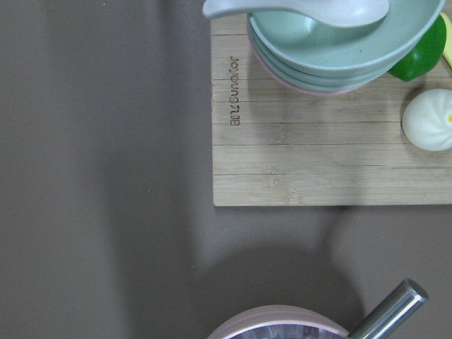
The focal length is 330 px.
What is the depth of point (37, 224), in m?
0.363
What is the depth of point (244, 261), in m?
0.358
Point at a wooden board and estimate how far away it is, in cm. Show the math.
Location: (300, 150)
Opposite edges: (211, 111), (403, 109)
Size in pixels = sqrt((403 - 211)**2 + (111 - 109)**2) = 192 px
Actual size ~ 19.7 cm
Depth = focal length * actual size / size in pixels = 330 * 19.7 / 192 = 33.9 cm
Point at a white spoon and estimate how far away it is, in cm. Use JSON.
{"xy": [337, 13], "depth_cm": 26.3}
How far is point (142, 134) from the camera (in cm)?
35.3
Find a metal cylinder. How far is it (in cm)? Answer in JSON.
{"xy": [408, 296], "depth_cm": 22.6}
